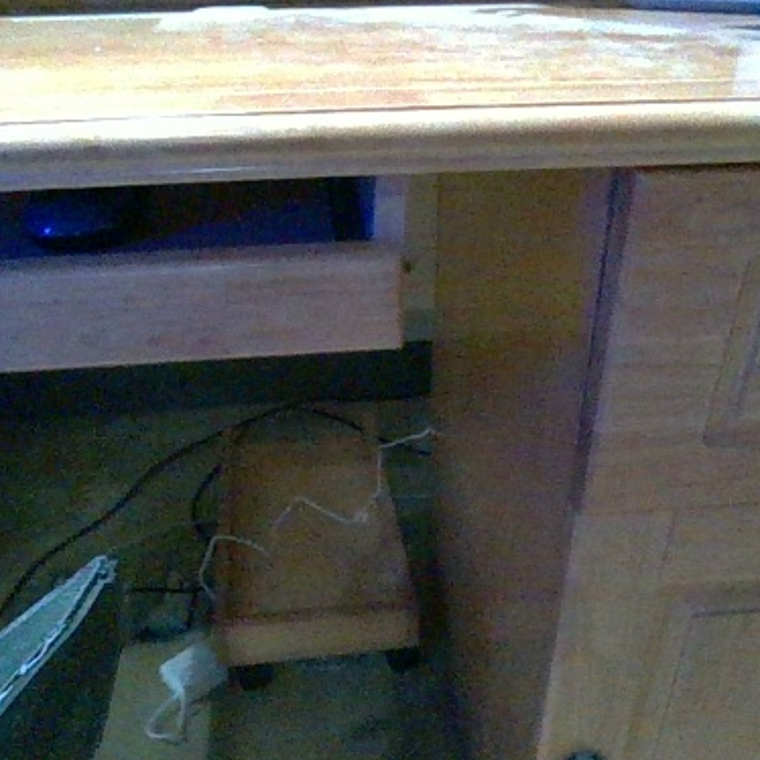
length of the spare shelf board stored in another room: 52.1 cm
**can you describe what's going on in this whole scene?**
it's a view of a desk with a glossy top, a pull-out section under it on the left and a cabinet on the right. underneath there's a low stand with dark and pale cords running around it. the space below is fairly dim and a bit cluttered.

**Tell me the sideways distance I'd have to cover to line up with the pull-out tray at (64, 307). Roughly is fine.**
0.14 m left or so.

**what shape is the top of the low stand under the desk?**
it's roughly rectangular, a flat board that's longer than it is wide.

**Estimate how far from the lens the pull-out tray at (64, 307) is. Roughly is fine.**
I'd estimate 0.34 m.

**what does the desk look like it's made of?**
wood, or something wood-look

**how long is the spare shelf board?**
52.1 cm

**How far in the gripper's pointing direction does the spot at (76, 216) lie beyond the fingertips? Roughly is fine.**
Roughly 0.26 m ahead of the tips.

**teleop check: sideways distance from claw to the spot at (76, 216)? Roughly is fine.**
Looks like 0.14 m left.

